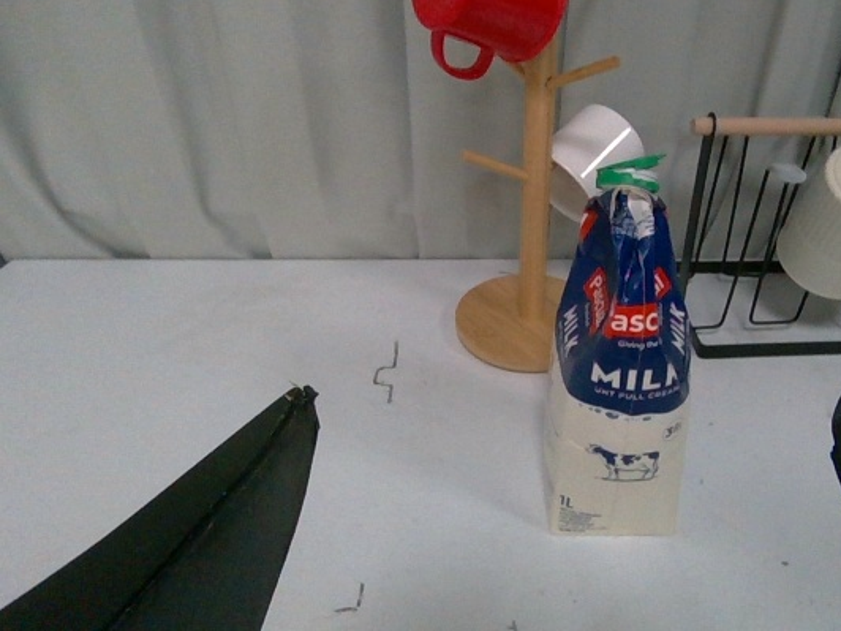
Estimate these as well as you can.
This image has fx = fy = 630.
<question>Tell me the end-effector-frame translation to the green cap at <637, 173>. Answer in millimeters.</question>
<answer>In the gripper's frame, the offset from the fingertips to the green cap at <637, 173> is 53 millimeters to the right, 43 millimeters down and 200 millimeters forward.</answer>
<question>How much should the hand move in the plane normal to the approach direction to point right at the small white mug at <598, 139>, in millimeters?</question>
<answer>Shift 61 millimeters to the right and 89 millimeters down.</answer>
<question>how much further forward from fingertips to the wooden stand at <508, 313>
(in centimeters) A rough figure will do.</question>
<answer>Roughly 36 centimeters ahead of the tips.</answer>
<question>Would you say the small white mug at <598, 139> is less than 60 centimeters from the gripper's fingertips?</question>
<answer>yes</answer>
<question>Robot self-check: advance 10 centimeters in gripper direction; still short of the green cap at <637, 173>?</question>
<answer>yes</answer>
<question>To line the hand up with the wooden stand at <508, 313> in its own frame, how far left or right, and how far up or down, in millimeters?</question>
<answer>The alignment correction needed for the wooden stand at <508, 313> in gripper coordinates is 6 millimeters to the left and 234 millimeters down.</answer>
